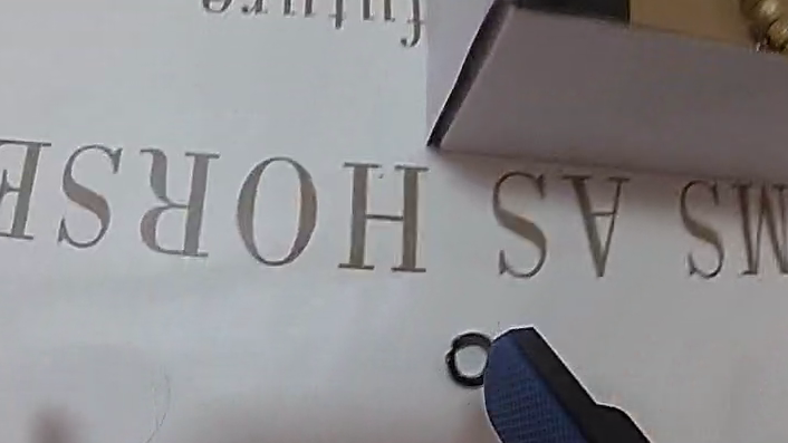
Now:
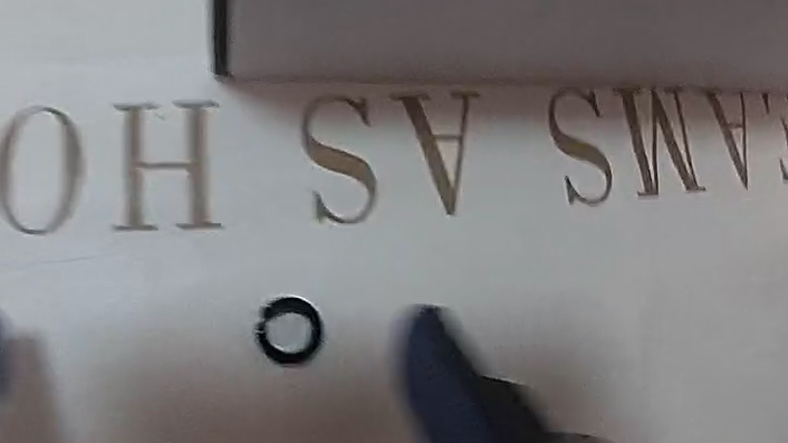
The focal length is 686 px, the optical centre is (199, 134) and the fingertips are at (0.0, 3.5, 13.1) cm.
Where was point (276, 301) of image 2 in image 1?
[464, 335]
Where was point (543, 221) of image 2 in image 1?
[668, 288]
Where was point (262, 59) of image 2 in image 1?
[470, 139]
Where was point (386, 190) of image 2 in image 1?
[554, 252]
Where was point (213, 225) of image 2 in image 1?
[419, 270]
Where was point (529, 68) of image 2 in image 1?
[670, 163]
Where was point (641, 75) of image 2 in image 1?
[755, 175]
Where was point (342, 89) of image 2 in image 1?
[525, 166]
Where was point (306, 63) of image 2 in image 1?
[501, 144]
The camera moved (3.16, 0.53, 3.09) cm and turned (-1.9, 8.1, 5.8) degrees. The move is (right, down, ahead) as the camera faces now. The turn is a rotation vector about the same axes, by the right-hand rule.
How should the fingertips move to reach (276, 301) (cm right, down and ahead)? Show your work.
In image 1: (464, 335)
Lens distortion: too large to triangulate
Depth by eye ≈ 13.4 cm
Right of the camera = (x - centre x) × depth / focal length = (276 - 199) × 13.4 / 686 = 1.5 cm
Down from the camera = (y - centre y) × depth / focal length = (301 - 134) × 13.4 / 686 = 3.3 cm
Offset = (right, down, depth) - fingertips = (1.5, 3.3, 13.4) - (0.0, 3.5, 13.1) = (1.5, -0.2, 0.3) cm
Is that point where the fingertips would close? yes
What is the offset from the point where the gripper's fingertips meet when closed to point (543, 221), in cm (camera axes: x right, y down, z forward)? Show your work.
In image 1: (668, 288)
Lens distortion: too large to triangulate
Depth by eye ≈ 13.9 cm
Right of the camera ≈ 7.7 cm
Down from the camera ≈ 2.0 cm
Offset = (right, down, depth) - fingertips = (7.7, 2.0, 13.9) - (0.0, 3.5, 13.1) = (7.7, -1.5, 0.8) cm
Is that point where the fingertips would close? no
